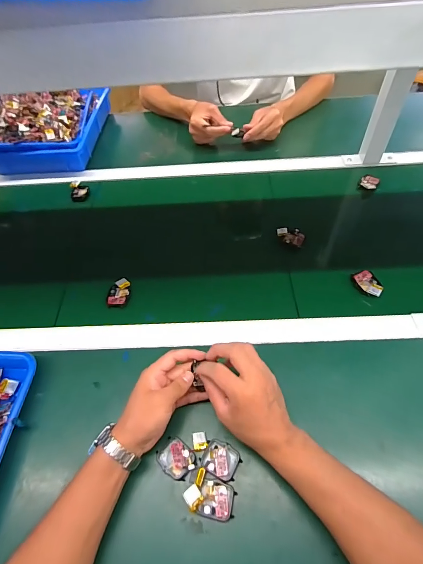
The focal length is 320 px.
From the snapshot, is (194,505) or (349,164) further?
(349,164)

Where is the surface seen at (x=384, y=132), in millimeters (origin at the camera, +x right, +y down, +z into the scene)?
(361, -313, 671)

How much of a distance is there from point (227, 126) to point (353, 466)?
2.354ft

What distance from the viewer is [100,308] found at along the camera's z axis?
21.58 inches

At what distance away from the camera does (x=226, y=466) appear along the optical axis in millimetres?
396

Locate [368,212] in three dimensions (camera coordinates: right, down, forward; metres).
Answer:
(0.404, -0.180, 0.826)

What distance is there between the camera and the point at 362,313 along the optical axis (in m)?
0.523

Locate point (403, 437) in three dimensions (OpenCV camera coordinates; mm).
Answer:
(250, 203, 419)

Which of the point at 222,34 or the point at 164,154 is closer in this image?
the point at 222,34

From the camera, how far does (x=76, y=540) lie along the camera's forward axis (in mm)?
331

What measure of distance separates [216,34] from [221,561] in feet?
1.629

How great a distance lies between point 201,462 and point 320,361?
221 millimetres

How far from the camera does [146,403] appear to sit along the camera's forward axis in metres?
0.384

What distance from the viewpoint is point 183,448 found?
41.2 centimetres

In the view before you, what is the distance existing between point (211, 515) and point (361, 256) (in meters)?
0.749

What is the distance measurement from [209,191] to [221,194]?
35mm

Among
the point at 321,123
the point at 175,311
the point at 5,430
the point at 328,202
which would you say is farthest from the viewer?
the point at 328,202

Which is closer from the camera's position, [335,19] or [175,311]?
[335,19]

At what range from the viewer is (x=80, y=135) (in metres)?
0.759

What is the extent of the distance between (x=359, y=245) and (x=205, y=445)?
2.322 ft

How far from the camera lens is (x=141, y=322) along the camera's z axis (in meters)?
0.562

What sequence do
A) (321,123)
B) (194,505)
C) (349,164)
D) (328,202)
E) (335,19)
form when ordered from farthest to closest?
(328,202) > (321,123) > (349,164) > (194,505) > (335,19)

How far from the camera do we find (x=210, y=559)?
357 millimetres
